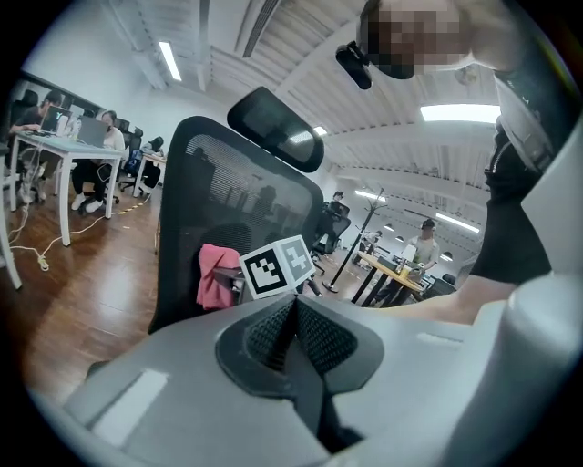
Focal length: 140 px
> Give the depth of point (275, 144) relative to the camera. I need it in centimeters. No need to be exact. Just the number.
38
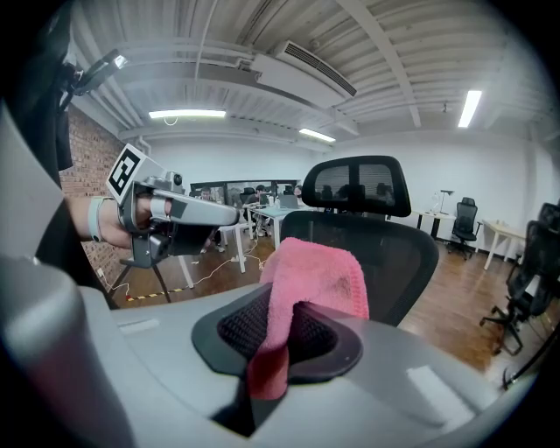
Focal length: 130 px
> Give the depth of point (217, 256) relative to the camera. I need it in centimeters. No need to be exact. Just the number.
209
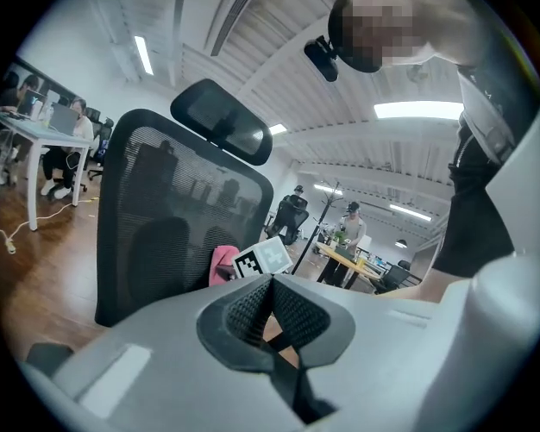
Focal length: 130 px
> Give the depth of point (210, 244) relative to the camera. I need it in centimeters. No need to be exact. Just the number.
33
